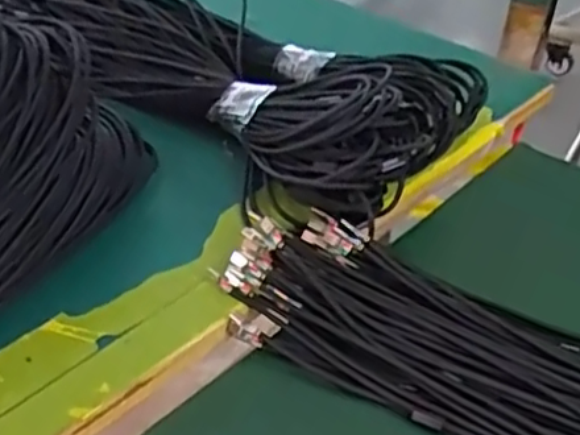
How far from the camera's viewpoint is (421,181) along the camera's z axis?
0.64m

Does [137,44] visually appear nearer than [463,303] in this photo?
No

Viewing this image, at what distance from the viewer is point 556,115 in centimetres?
214.3

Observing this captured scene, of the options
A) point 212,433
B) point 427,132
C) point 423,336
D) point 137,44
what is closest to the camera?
point 212,433

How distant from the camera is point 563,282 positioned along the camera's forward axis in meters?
0.62

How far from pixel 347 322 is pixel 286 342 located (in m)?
0.04

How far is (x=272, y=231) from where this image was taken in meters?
0.53

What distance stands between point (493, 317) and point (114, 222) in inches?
10.96

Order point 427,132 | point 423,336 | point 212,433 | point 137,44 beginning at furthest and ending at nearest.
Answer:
point 137,44 → point 427,132 → point 423,336 → point 212,433

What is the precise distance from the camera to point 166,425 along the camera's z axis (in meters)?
0.46

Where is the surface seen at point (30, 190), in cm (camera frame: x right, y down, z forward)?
(-17.1, -1.8, 50.9)

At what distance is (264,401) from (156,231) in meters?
0.21

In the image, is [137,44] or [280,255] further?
[137,44]

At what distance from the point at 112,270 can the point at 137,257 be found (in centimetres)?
2.7

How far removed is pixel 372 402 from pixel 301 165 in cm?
18.6

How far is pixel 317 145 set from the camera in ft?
1.88

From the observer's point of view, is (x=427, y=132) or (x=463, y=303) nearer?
(x=463, y=303)

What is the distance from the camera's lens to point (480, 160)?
660 mm

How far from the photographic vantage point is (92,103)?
0.57m

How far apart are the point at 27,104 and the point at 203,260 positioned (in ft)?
0.52

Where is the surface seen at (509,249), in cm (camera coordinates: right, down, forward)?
(17.2, 2.6, 62.8)

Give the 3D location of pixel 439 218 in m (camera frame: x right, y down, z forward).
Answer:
(0.117, 0.001, 0.623)

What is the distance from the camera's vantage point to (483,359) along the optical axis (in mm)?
493
